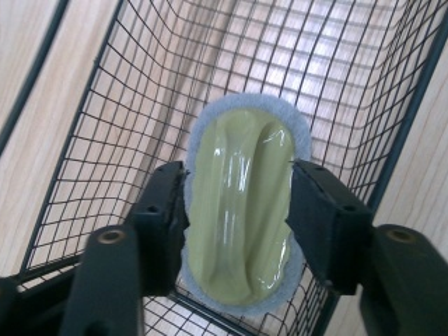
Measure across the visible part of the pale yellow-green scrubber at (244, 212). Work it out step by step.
True span ~ 13.1 cm
Opposite edges: (238, 314), (252, 93)
Span in the image = sqrt((252 - 238)**2 + (314 - 93)**2) = 221 px
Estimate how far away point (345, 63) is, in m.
0.194
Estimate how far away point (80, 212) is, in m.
0.247
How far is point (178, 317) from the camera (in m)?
0.217
